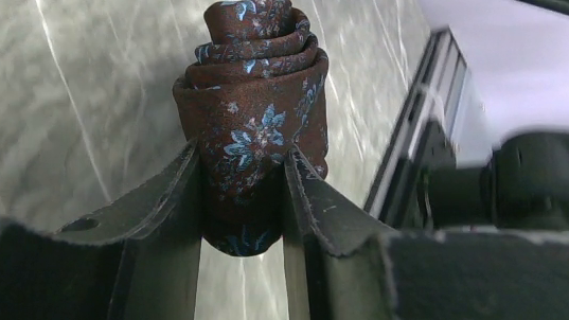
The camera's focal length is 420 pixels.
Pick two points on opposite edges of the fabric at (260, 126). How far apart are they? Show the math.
True size ~ 4.9 cm
Endpoints: (182, 126), (325, 126)
Size in the image = 325 - 182 = 143 px
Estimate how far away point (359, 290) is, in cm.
3.0
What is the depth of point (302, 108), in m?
0.13
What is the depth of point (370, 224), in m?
0.08
